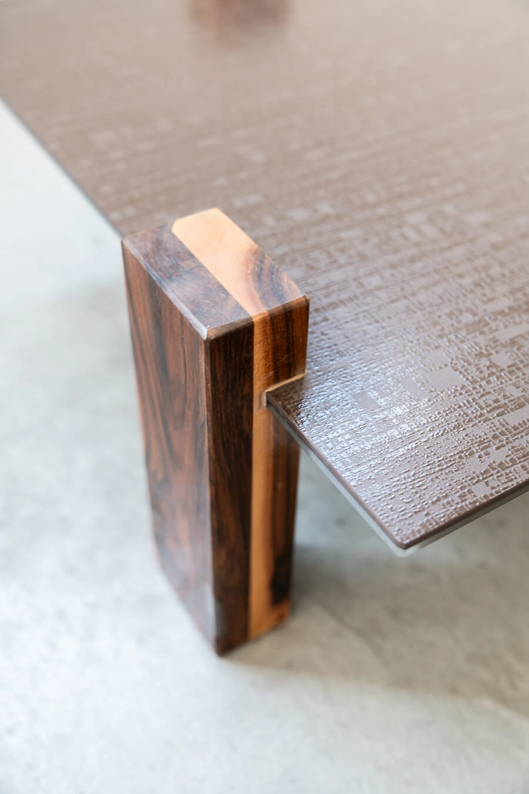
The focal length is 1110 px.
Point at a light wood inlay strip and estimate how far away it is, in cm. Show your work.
Pixel: (267, 339)
Endpoints: (232, 221), (280, 622)
Span in pixels = √((280 − 232)² + (622 − 221)²) = 404 px
Real span ≈ 32.0 cm
Depth = focal length × real span / span in pixels = 1110 × 32.0 / 404 = 87.9 cm
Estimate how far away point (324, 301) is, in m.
0.951
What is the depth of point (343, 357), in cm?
90.1
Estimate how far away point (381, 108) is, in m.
1.217
